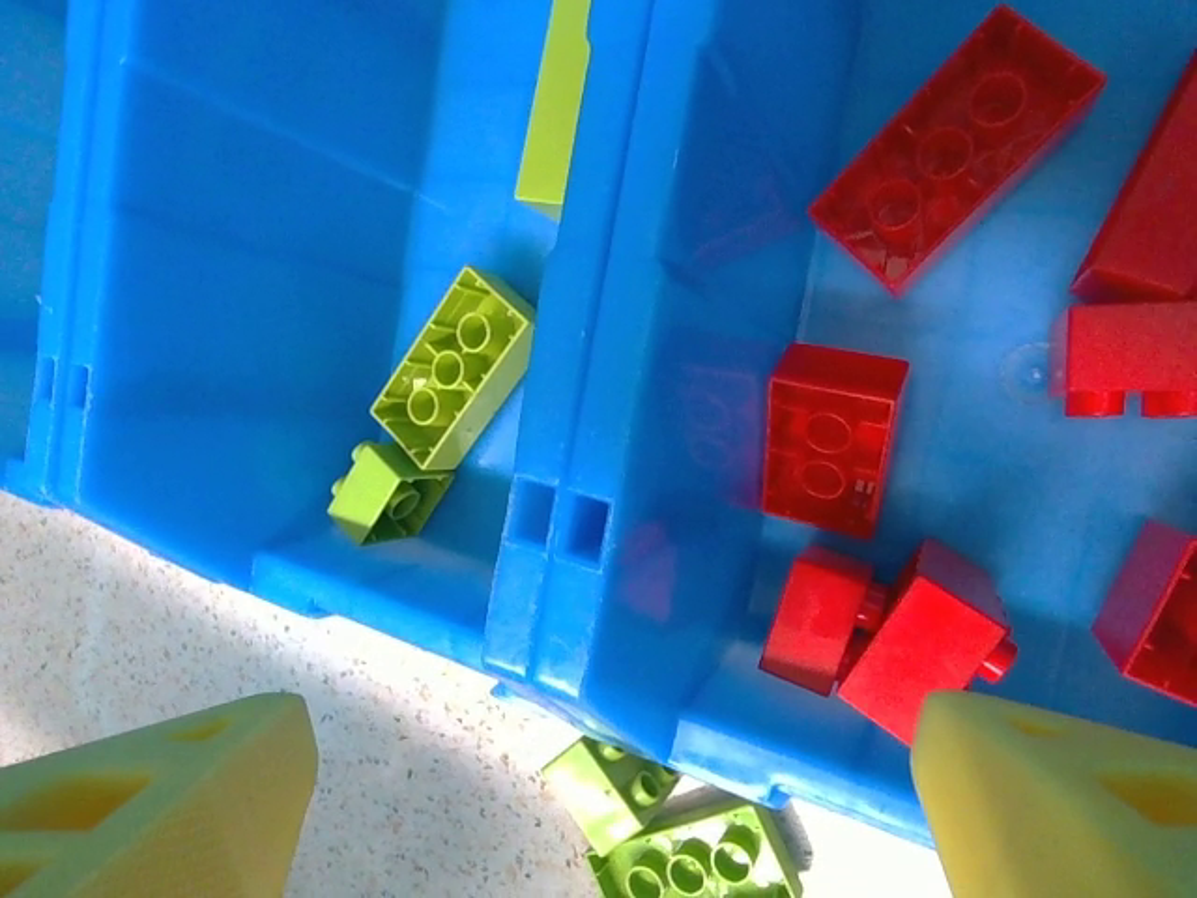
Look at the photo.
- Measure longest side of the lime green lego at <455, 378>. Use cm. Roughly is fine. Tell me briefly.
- Roughly 7 cm at its longest.
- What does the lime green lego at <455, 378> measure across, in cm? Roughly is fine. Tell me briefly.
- Around 4 cm across.
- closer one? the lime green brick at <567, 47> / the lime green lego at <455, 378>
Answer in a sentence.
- The lime green brick is nearer the lens.
